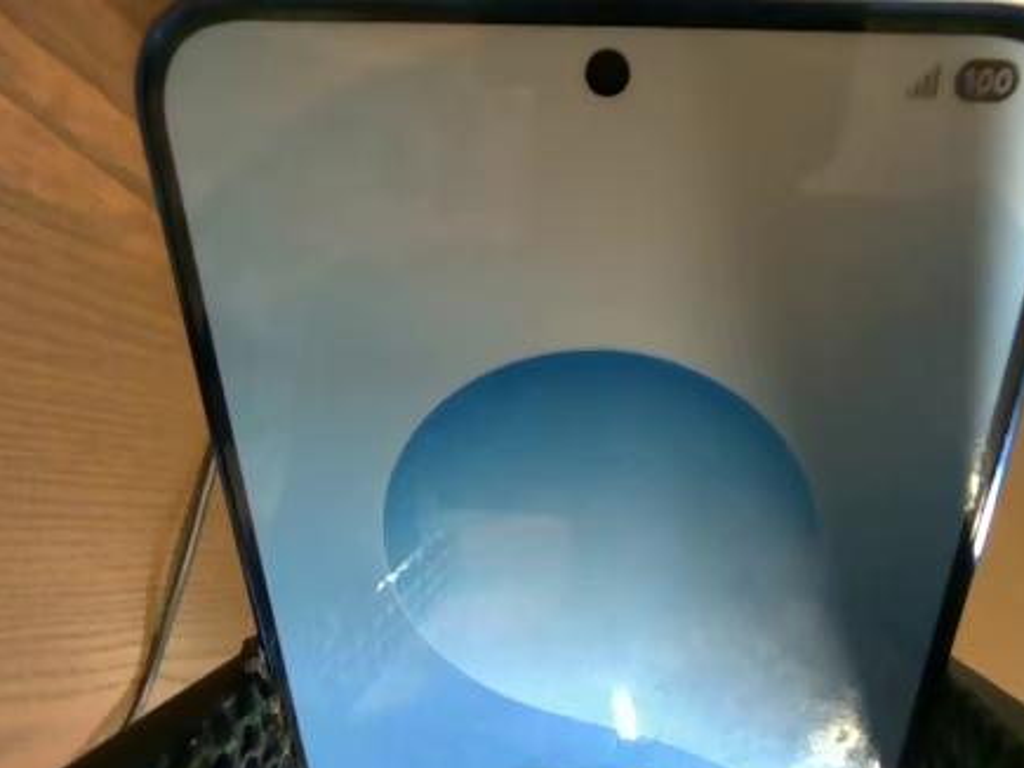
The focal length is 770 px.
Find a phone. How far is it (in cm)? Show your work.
Location: (615, 250)
Edge pixels: (210, 424), (1011, 424)
Span in pixels = 1011 - 210 = 801 px
Actual span ≈ 7.7 cm
Distance = focal length × actual span / span in pixels = 770 × 7.7 / 801 = 7.4 cm
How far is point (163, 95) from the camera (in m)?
0.064
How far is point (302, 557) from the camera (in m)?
0.080
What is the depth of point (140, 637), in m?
0.305
